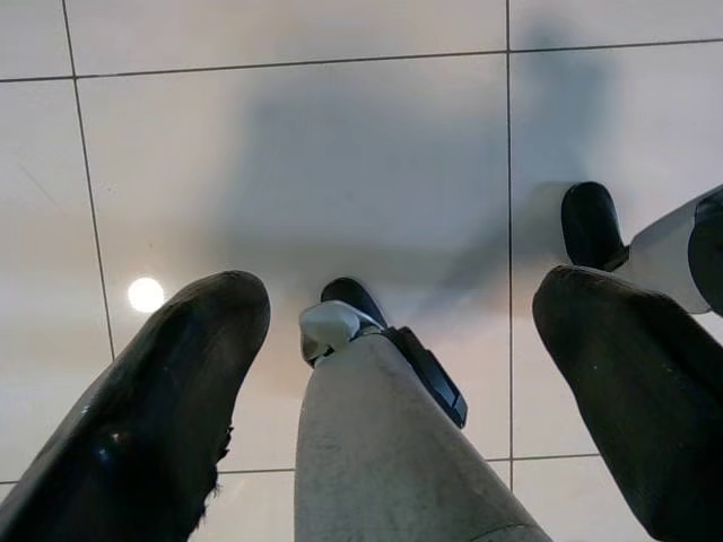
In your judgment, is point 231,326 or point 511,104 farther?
point 511,104

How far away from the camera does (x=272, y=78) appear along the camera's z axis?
0.588 meters

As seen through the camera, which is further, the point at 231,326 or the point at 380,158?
the point at 380,158

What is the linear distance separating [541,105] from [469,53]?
0.118 m

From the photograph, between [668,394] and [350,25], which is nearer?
[668,394]

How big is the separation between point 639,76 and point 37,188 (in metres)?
0.806

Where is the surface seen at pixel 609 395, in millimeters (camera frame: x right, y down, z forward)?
(40, 21, 76)

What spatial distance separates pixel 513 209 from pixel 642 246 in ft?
0.649

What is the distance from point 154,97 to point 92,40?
0.349 ft

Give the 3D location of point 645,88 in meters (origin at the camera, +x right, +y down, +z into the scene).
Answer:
(0.366, -0.240, 0.601)

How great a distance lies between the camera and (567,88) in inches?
23.71

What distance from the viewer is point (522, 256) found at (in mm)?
624

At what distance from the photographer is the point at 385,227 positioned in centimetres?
61.8

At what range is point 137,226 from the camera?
0.606 meters

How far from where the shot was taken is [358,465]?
14.2 centimetres

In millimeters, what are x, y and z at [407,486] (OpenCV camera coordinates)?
(11, 59, 125)

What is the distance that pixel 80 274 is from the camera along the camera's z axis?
1.992 ft

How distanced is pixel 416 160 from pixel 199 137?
28.6 centimetres

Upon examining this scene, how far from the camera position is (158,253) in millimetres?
611

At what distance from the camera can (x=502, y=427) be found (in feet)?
2.106

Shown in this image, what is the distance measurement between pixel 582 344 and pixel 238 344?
2.53 inches
